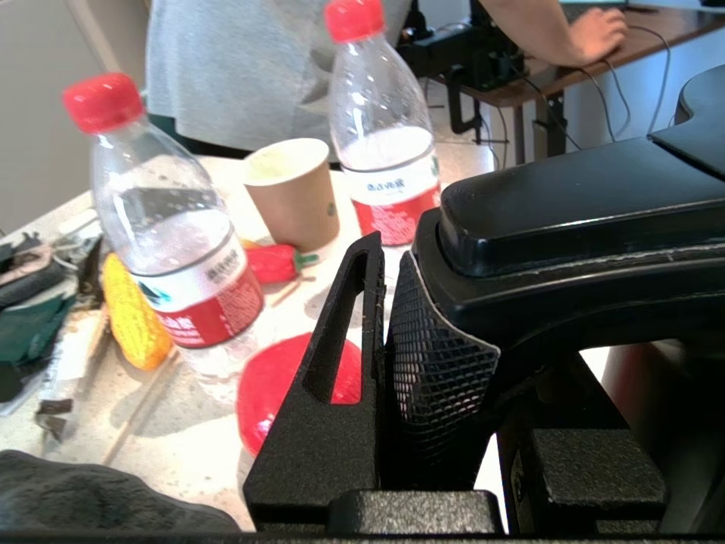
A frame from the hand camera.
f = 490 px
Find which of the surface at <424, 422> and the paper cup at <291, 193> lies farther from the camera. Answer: the paper cup at <291, 193>
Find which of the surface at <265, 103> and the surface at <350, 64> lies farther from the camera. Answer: the surface at <265, 103>
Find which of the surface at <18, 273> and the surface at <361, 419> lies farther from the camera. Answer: the surface at <18, 273>
